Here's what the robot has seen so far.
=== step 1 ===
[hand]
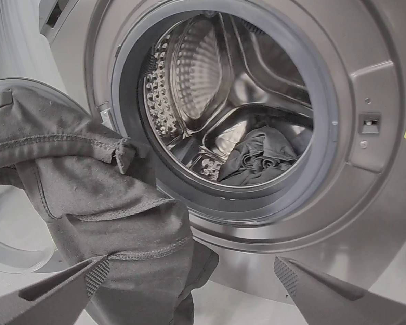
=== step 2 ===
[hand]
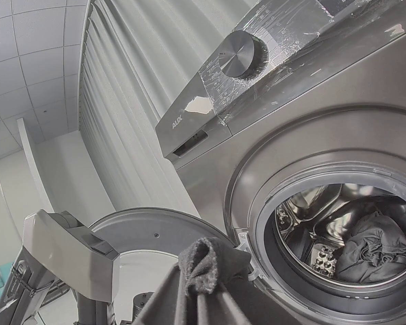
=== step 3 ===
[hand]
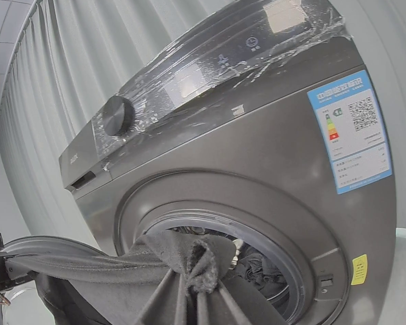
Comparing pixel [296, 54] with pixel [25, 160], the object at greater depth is pixel [25, 160].
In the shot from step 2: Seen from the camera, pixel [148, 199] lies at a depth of 200.9 cm.
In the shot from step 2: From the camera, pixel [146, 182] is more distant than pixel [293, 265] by 150.7 cm.
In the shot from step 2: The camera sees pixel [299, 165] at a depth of 23.1 cm.
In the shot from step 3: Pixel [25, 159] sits 168.6 cm from the camera.
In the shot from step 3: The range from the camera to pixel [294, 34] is 14.0 cm.
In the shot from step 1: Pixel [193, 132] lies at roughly 62.0 cm from the camera.
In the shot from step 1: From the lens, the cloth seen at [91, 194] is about 10.3 cm away.
